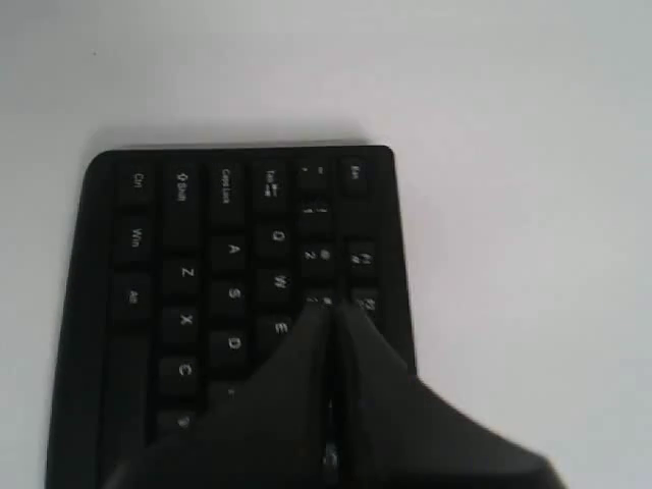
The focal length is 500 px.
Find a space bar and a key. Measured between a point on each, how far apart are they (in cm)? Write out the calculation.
Space bar: at (123, 435), depth: about 19.1 cm
Key: at (177, 371), depth: about 19.7 cm
Difference across the image: about 2.9 cm
Depth difference = 19.7 - 19.1 = 0.6 cm
Distance = sqrt(difference across the image^2 + depth difference^2) = sqrt(2.9^2 + 0.6^2) = 3.0 cm
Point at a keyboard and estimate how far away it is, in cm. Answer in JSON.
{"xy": [205, 247], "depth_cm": 21.2}
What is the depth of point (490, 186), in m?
0.25
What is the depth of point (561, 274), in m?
0.24
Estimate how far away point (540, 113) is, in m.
0.26
